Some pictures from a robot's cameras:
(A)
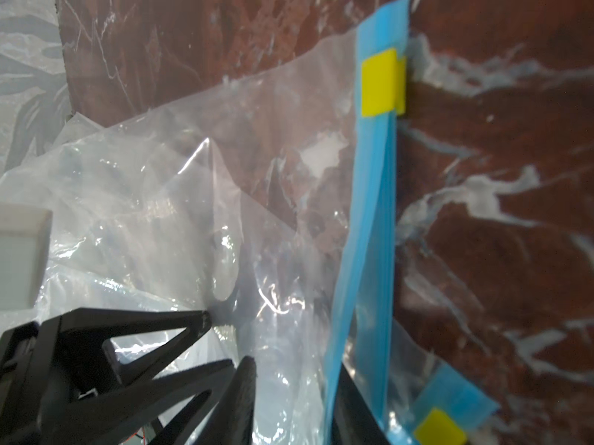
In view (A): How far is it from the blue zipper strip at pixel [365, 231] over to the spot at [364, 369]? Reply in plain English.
Somewhere around 52mm.

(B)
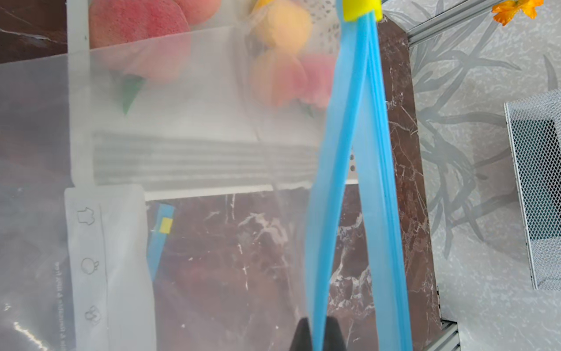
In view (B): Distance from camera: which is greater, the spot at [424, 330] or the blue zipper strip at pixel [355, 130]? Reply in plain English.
The spot at [424, 330] sits farther back.

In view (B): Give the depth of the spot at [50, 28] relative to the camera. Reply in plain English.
275mm.

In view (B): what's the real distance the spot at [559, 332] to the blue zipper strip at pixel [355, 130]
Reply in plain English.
Estimated: 798mm.

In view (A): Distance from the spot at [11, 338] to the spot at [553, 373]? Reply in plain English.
They're about 227mm apart.

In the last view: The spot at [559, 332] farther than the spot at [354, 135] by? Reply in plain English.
I'd say 468mm.

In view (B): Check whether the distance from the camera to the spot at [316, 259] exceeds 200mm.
No

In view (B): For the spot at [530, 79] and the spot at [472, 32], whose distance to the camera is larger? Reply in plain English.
The farther one is the spot at [472, 32].

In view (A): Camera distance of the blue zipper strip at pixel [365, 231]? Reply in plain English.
That's 88mm.

